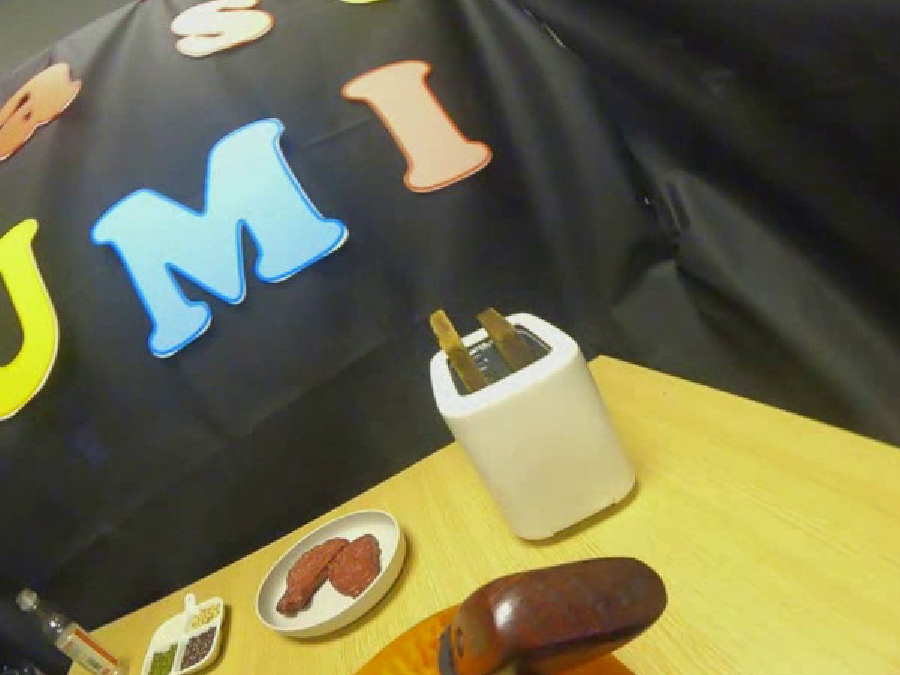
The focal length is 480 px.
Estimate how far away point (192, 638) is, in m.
0.46
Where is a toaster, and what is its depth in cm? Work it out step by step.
Position in the image: (533, 446)
Endpoints: (466, 451), (596, 386)
Size in the image = sqrt((596 - 466)^2 + (451 - 386)^2) = 145 px
Physical size: about 11.3 cm
Distance = focal length * physical size / size in the image = 480 * 11.3 / 145 = 37.4 cm
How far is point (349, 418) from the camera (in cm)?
74.3
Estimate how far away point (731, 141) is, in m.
0.55
